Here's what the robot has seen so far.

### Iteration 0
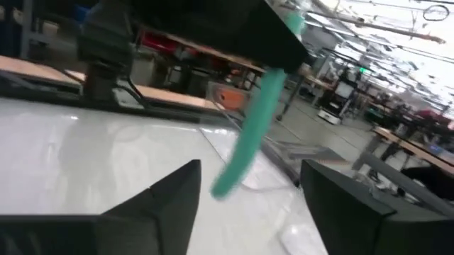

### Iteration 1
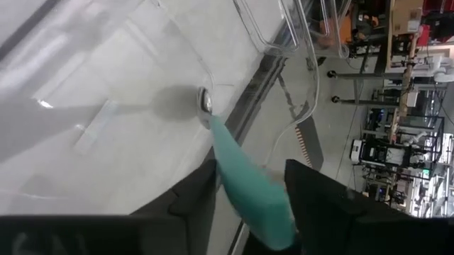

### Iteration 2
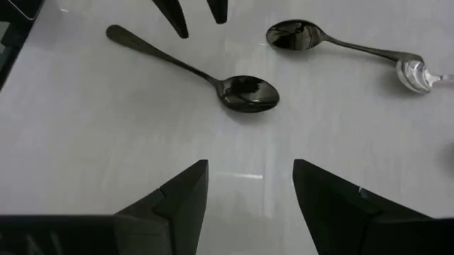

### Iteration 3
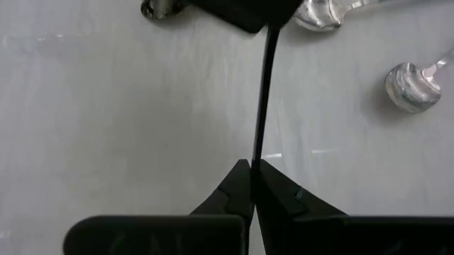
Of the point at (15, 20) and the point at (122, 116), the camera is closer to the point at (122, 116).
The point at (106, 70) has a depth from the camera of 19 centimeters.
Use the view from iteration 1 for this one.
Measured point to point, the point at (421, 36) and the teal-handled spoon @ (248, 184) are 385 centimeters apart.
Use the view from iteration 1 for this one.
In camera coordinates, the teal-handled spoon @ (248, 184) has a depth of 10 centimeters.
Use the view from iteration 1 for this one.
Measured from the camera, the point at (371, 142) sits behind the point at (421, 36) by 147 centimeters.
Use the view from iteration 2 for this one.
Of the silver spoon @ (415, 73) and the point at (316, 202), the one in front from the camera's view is the point at (316, 202).
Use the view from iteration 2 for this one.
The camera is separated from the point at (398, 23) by 26 centimeters.
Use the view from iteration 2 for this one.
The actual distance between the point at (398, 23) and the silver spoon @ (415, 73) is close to 9 centimeters.
